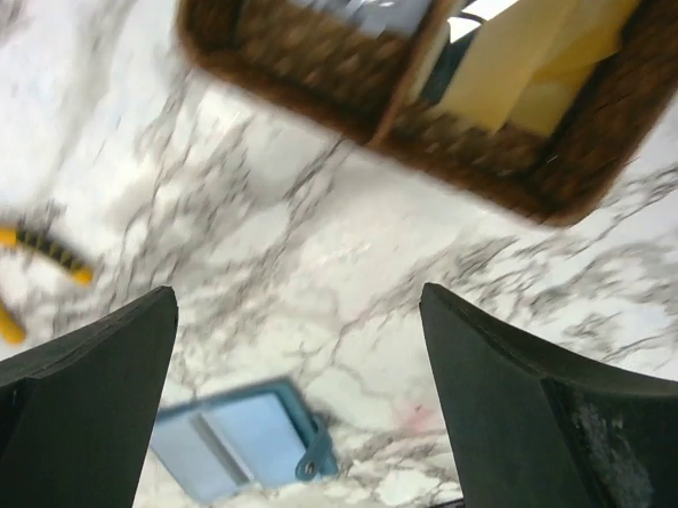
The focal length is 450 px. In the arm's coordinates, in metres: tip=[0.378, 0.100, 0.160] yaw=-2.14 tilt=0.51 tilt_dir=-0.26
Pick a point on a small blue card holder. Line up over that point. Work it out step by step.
Small blue card holder: at (223, 444)
Going straight down, the gripper lands at: (344, 181)
Error right in the picture ≈ -0.101 m
Error up in the picture ≈ -0.232 m
Picture right, in the arm's axes = (cos(yaw), sin(yaw)) = (cos(-2.14), sin(-2.14)) = (-0.539, -0.842)
Picture up, in the arm's axes = (-sin(yaw), cos(yaw)) = (0.842, -0.539)
Move = error right × picture right + error up × picture up = -0.101 × (-0.539, -0.842) + (-0.232) × (0.842, -0.539) = (-0.141, 0.210) m
Goal = tip + move = (0.378, 0.100) + (-0.141, 0.210) = (0.237, 0.310) m
Length of the move = √((-0.141)² + 0.210²) = 0.253 m
Already lined up (within 0.02 m)? 0.253 ≥ 0.02, so no
